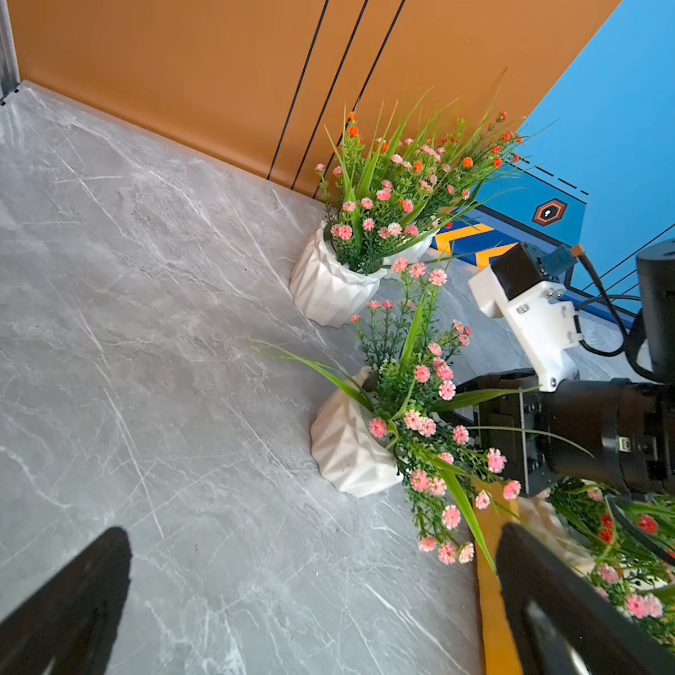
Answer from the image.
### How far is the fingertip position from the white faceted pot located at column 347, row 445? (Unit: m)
Approx. 0.220 m.

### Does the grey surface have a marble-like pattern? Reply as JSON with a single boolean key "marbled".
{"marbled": true}

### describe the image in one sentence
A wrist camera view of a grey marbled surface with white pots of pink and orange flowers, next to a black robot arm and orange and blue panels.

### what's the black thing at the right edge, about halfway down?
part of a robot arm

